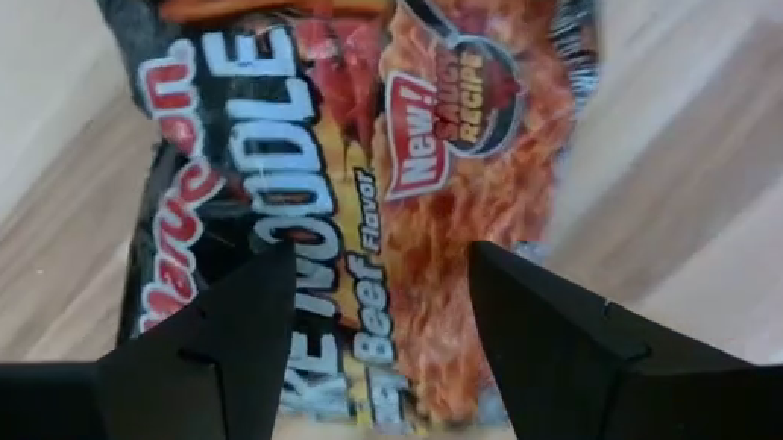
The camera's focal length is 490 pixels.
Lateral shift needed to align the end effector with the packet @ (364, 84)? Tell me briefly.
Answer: It's 0.005 metres left.
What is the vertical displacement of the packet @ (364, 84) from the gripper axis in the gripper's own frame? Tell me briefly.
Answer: Go 0.040 metres up.
